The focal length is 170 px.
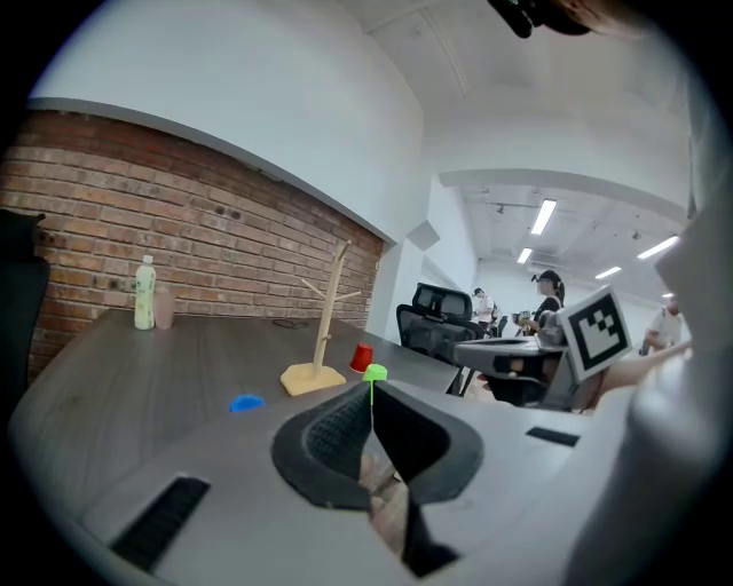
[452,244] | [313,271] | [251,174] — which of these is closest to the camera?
[251,174]

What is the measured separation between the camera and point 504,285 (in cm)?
453.0

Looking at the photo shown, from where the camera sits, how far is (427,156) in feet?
4.460

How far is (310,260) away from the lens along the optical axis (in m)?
0.955

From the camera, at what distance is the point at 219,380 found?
0.926ft

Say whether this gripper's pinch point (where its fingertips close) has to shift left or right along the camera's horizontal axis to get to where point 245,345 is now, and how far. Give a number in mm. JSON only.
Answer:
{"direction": "left", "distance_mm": 406}

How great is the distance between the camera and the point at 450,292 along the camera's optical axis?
833 millimetres

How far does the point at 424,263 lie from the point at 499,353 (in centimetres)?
207.9

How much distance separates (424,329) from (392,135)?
4.737 feet

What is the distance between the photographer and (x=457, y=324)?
843mm

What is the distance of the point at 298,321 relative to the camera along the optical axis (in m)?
0.904

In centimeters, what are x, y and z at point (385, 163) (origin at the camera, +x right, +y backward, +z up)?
(11.9, -106.0, 93.8)

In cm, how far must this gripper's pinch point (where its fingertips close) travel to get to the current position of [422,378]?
53.2

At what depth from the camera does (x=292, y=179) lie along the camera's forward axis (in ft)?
2.192

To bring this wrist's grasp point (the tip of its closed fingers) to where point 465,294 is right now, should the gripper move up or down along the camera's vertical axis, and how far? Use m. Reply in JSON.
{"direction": "up", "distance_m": 0.049}

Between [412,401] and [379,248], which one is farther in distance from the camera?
[379,248]

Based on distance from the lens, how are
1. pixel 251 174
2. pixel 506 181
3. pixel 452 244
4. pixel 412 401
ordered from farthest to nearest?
pixel 452 244 → pixel 506 181 → pixel 251 174 → pixel 412 401

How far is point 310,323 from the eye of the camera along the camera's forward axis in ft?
3.034

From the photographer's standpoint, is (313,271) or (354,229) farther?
(354,229)

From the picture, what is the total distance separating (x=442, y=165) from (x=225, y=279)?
1816 millimetres

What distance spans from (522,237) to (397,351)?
488.9 centimetres

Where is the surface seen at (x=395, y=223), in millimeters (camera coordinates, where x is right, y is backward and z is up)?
(212, -1290, 551)

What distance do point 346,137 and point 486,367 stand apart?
117.0 centimetres

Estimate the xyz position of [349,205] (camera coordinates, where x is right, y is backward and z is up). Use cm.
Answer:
(-10.7, -91.6, 50.4)

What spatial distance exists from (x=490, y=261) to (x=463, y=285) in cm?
225.3

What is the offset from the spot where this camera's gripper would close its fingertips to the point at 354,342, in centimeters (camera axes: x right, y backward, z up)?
(-7.4, -67.4, -17.5)
